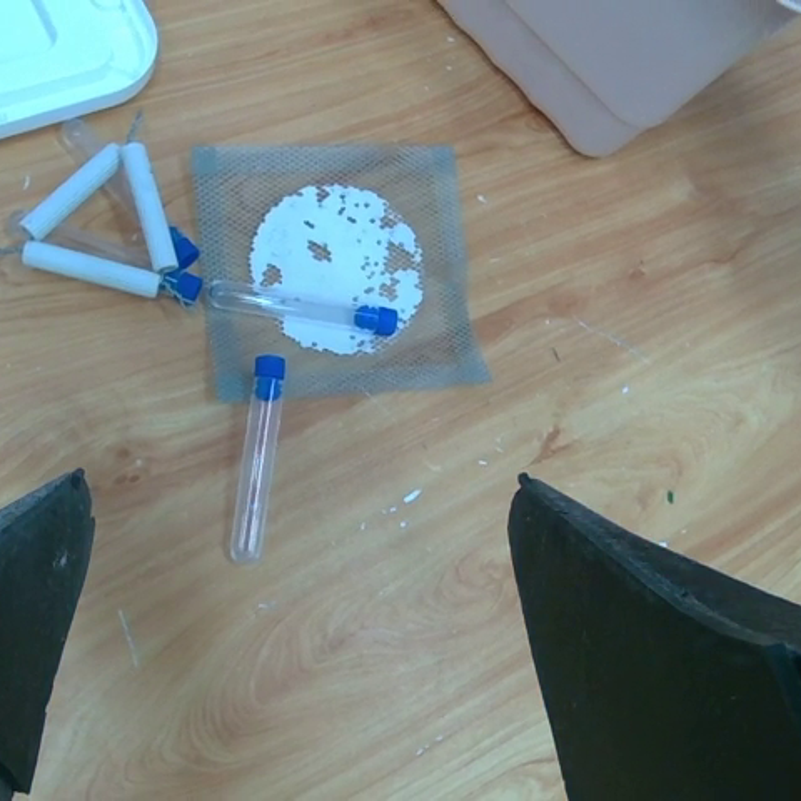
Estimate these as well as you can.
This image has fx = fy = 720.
I need the distance from the fingertips to the blue cap at pixel (376, 317). Use millimeters. Answer: roughly 186 mm
Along the approach direction, how far is the tiny blue-capped tube at pixel (262, 418) past the fingertips in millimeters? Answer: roughly 103 mm
Relative to where the hand is now, is the tiny blue-capped tube at pixel (262, 418) left or right? Answer: left
